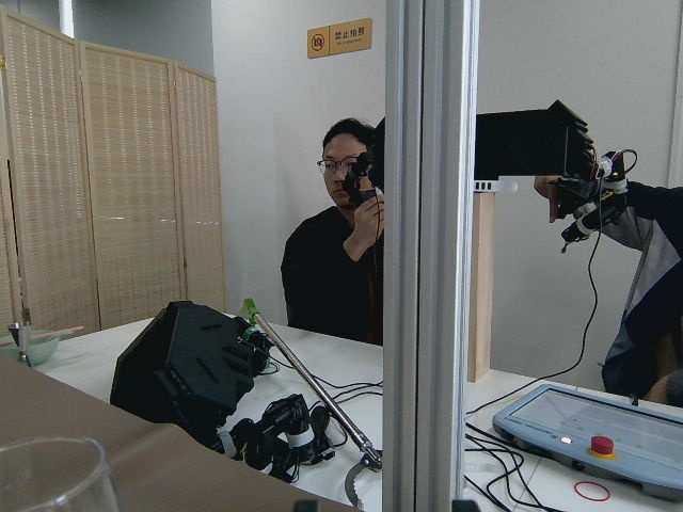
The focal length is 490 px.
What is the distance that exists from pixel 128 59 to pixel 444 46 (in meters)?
2.02

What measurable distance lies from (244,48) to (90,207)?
1514mm

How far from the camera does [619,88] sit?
1904 mm

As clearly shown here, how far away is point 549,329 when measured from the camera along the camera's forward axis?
217.9 cm

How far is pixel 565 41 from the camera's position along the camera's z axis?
1.99m

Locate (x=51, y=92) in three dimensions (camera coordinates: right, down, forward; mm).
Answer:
(-1012, -565, 1711)

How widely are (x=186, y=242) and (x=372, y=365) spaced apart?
1461 mm

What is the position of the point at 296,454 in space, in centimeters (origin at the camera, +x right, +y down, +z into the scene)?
(-6.4, 27.7, 68.1)

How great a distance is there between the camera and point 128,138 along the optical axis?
2037 millimetres

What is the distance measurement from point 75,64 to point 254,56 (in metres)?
1.27

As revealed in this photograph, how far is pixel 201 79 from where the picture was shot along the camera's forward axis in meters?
2.37

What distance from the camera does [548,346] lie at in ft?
7.20

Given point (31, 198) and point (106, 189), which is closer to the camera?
point (31, 198)

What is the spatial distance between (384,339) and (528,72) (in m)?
2.03

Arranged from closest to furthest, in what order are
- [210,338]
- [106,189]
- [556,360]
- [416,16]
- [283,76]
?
[416,16]
[210,338]
[106,189]
[556,360]
[283,76]

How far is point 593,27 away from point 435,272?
2017mm

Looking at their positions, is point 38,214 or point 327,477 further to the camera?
point 38,214

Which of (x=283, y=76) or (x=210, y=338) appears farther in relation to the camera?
(x=283, y=76)

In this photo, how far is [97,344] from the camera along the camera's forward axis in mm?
1281

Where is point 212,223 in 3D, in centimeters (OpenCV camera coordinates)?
(-66.0, -15.8, 250.9)

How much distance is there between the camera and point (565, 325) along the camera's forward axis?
2.14 m

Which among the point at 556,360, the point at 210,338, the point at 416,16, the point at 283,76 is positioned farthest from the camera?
the point at 283,76

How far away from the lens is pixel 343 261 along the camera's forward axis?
1.43 metres
